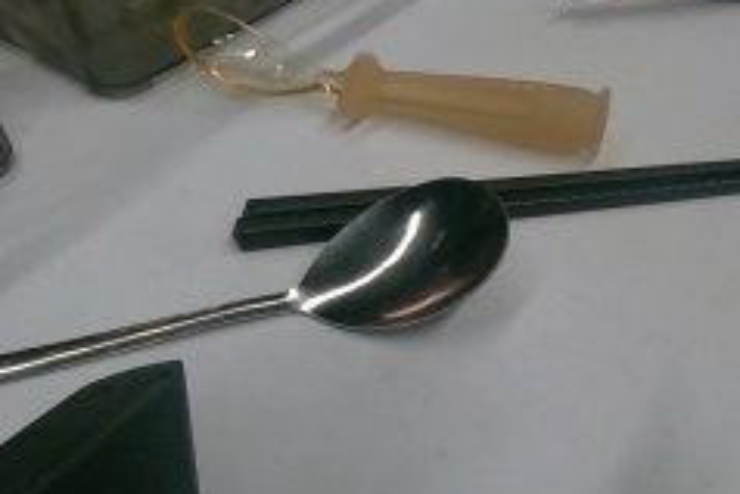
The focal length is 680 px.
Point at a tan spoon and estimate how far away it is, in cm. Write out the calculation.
Location: (545, 116)
Edge pixels: (177, 42), (600, 131)
Size in pixels = sqrt((600 - 177)^2 + (131 - 42)^2) = 432 px
Actual size ≈ 12.9 cm
Distance from the camera = focal length * actual size / size in pixels = 680 * 12.9 / 432 = 20.3 cm
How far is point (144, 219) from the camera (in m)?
0.171
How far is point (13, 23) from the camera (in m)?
0.199
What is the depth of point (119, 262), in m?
0.162
